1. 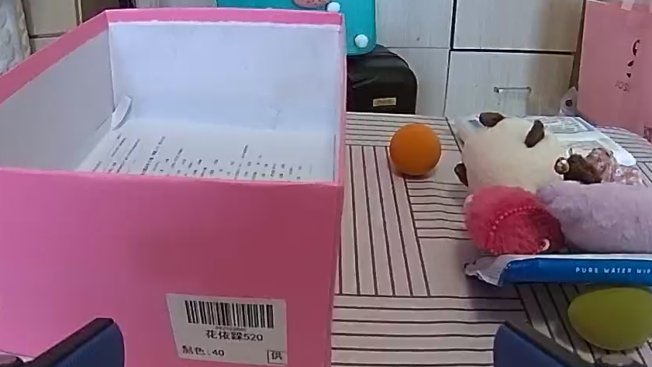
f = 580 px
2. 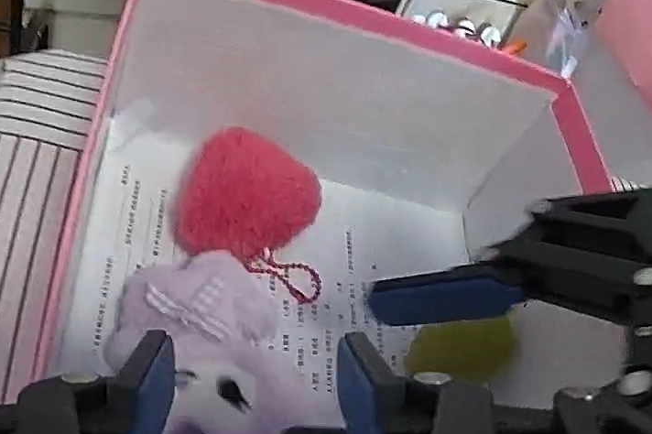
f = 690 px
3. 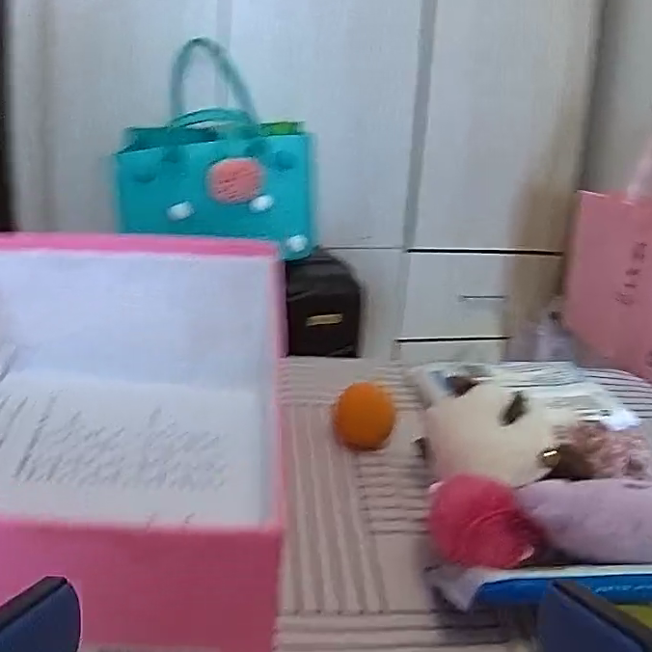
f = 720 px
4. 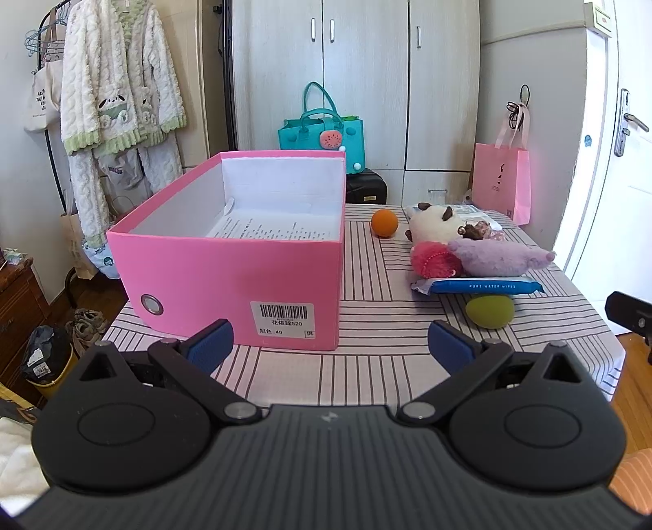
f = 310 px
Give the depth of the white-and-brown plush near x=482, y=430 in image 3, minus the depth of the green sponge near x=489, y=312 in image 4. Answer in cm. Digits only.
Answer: 10.8
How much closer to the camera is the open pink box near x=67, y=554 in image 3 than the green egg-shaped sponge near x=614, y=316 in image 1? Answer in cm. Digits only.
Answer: 5.8
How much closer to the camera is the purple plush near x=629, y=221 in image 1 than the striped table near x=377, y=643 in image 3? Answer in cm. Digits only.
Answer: 5.2
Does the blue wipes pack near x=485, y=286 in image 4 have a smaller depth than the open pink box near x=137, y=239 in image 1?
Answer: nope
